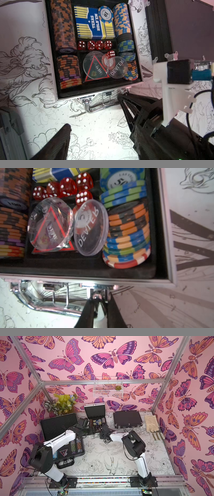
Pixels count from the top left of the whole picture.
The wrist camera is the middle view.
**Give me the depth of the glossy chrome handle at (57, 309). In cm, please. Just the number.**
10.8

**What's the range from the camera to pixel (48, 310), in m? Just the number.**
0.109

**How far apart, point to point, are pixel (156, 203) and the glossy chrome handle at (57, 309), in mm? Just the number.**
150

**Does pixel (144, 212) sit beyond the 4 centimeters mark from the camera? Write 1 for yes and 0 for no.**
1

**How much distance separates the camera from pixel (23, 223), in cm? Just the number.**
10.7

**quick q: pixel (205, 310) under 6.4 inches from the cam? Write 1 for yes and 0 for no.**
1

